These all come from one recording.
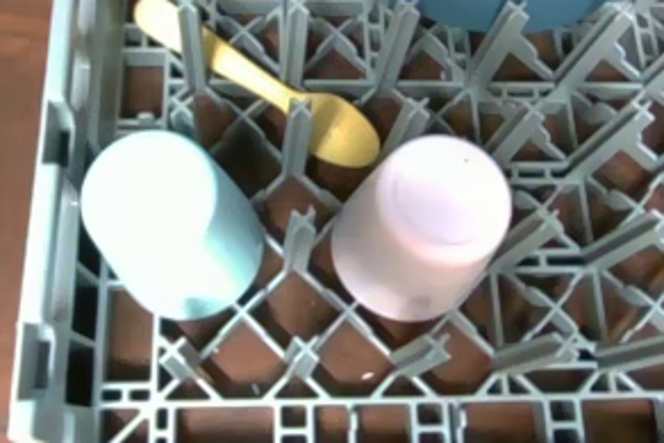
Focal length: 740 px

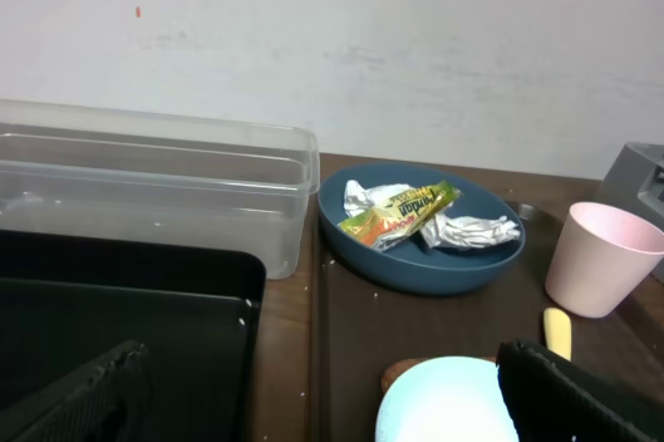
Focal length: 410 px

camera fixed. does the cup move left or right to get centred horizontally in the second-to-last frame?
right
